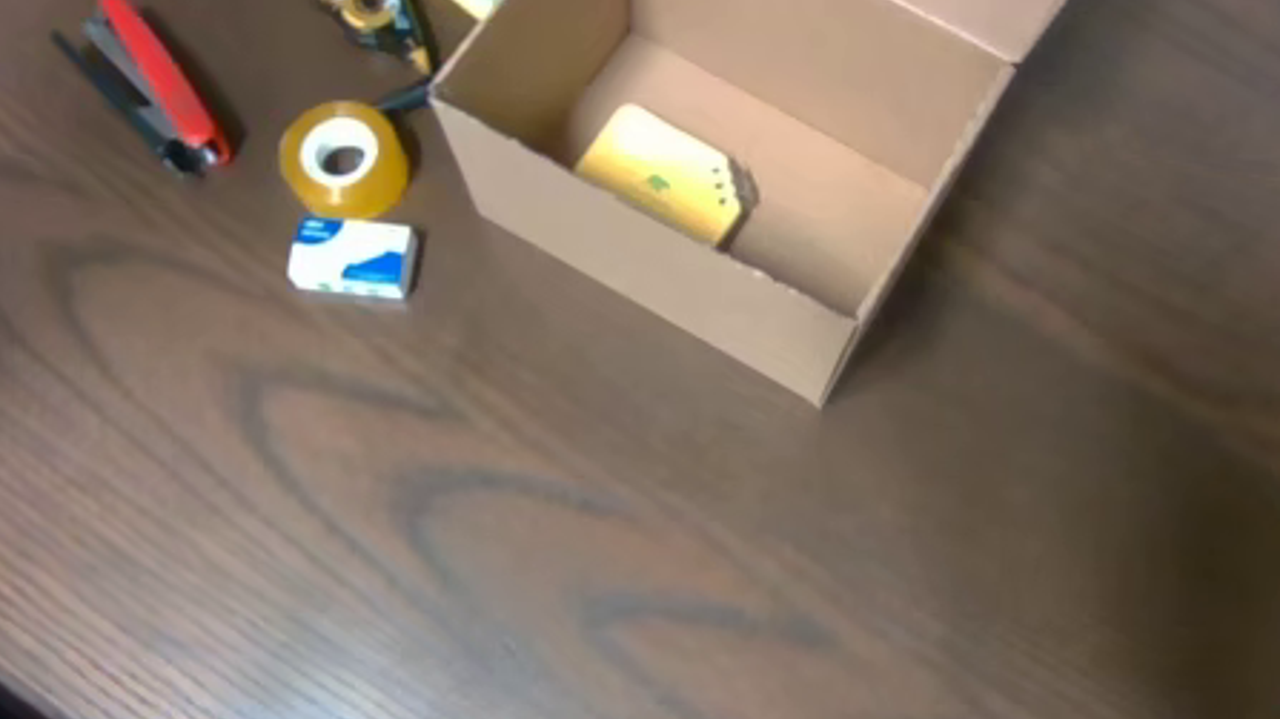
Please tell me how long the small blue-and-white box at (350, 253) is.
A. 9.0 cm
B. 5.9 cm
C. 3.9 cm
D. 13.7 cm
B.
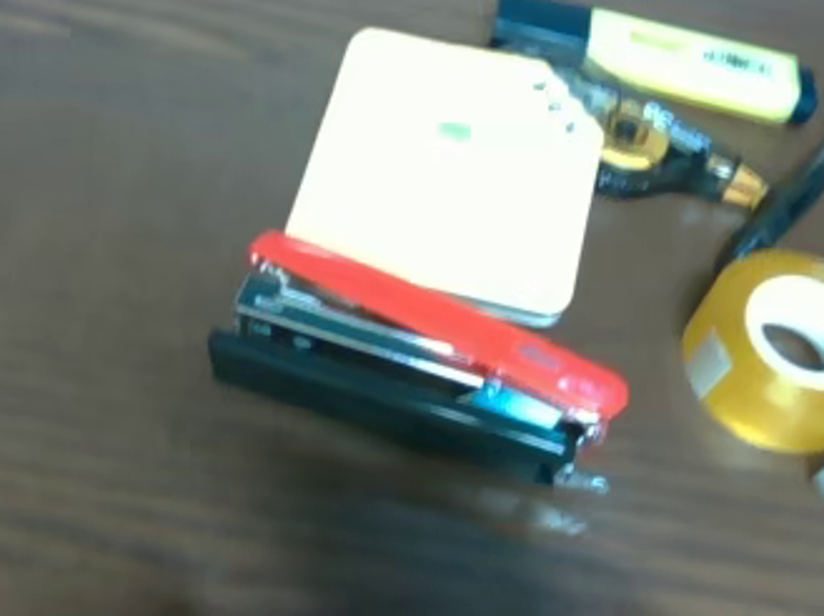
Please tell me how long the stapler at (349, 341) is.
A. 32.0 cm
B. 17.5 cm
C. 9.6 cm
C.
